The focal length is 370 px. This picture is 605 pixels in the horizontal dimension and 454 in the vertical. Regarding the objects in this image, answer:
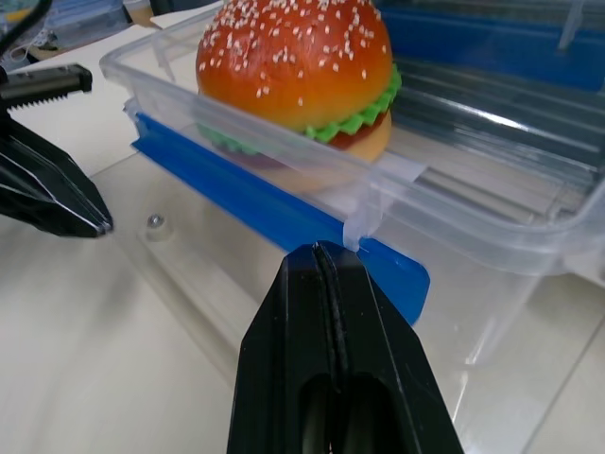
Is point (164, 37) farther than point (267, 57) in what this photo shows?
Yes

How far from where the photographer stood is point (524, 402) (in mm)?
133

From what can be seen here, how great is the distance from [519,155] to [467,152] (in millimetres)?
24

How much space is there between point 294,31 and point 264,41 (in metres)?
0.013

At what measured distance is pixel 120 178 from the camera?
28.0 centimetres

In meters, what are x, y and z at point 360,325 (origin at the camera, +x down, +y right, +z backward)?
(0.017, 0.011, -0.063)

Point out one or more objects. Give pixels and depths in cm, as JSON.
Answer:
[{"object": "blue clip strip", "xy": [248, 202], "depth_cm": 13.9}]

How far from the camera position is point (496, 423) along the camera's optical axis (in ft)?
0.426

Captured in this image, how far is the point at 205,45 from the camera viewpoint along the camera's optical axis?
17.1 cm

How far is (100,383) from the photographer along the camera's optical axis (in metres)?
0.168

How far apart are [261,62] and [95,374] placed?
6.23 inches

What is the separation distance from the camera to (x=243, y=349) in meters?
0.064

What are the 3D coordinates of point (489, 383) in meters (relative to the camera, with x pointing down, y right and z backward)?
(0.059, 0.072, -0.138)

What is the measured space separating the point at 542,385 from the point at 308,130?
0.133 meters

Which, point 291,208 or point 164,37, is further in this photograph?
point 164,37

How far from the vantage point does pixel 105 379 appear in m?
0.169

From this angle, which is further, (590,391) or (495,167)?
(495,167)

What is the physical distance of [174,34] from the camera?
0.208m
